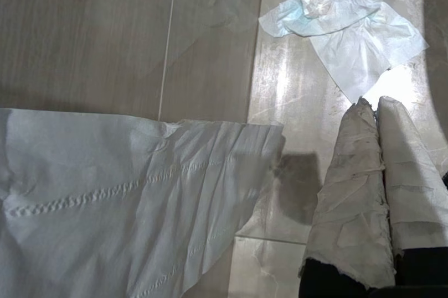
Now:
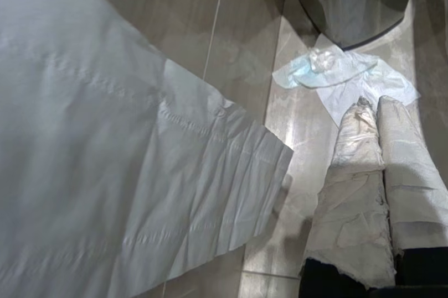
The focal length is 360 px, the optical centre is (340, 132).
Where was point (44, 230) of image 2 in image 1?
out of view
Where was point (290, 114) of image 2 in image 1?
[280, 66]
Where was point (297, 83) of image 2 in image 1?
[287, 31]
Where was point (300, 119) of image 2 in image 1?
[292, 73]
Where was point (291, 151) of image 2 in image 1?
[280, 129]
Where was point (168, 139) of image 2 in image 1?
[51, 234]
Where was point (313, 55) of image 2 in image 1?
out of view
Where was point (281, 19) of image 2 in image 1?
out of view
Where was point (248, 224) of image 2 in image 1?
[227, 233]
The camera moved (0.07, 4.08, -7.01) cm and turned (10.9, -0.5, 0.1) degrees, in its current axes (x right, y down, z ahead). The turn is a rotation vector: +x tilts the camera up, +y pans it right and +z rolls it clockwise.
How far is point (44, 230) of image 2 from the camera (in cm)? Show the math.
Match in image 1: out of view, so can't triangulate
Estimated depth ~ 9.8 cm
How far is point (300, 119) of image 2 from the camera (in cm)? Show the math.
Match in image 1: (292, 73)
Lens distortion: small
With the camera's turn undone = (292, 73) rotated by (-10.9, 0.5, -0.1) degrees = (296, 142)
Shift in y = 142 - 119 = 23 px
Pixels from centre = 142 - 132 = 10 px
Depth = (focal length * move down - pixels from centre * move ahead) / shift = (360 * 4.08 - 10 * (-7.01)) / 23 = (1468.8 - (-70.1)) / 23 = 1538.9 / 23 = 66.9 cm
